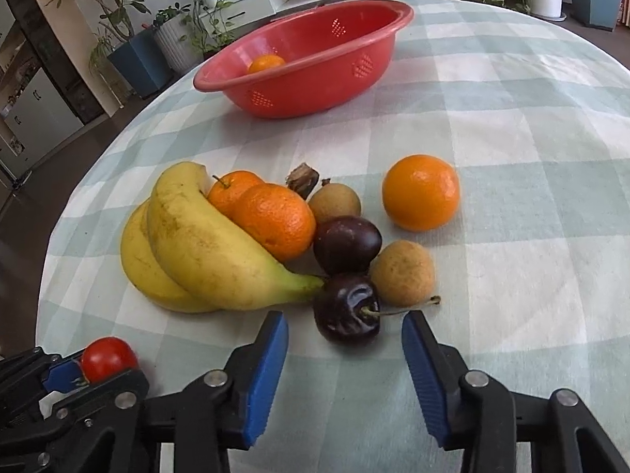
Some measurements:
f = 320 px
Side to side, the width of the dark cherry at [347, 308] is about 26 mm.
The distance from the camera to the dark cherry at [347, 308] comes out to 116 mm.
